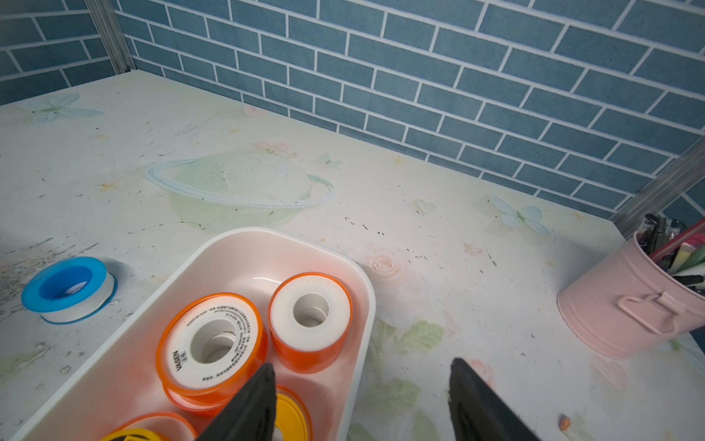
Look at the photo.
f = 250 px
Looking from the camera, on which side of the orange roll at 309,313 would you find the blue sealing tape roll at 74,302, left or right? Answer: left
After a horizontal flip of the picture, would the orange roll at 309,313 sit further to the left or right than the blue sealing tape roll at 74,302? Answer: left
